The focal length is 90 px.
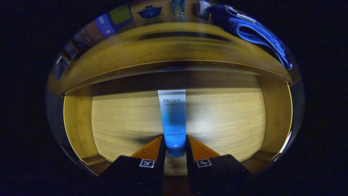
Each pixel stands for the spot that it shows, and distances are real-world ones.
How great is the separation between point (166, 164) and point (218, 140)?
0.398 ft

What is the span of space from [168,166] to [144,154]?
0.112 meters

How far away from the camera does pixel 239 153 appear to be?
0.131m

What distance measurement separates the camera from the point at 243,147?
0.133m

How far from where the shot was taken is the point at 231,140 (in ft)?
0.451

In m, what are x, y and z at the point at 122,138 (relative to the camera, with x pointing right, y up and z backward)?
(-0.112, -0.089, -0.148)

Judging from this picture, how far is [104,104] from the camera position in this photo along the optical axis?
0.160m

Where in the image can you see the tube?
(171, 119)

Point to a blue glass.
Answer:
(178, 6)

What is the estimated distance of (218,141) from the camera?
0.139m

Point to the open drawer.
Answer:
(79, 122)

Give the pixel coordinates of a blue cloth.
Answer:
(255,32)

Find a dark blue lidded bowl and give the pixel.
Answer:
(149,11)

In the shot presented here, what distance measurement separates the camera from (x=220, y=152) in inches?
5.36

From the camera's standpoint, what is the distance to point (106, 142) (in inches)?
5.84

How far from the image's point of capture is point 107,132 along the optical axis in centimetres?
15.2

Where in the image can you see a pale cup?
(203, 7)

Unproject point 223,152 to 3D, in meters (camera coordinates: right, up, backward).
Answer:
(0.098, -0.120, -0.135)
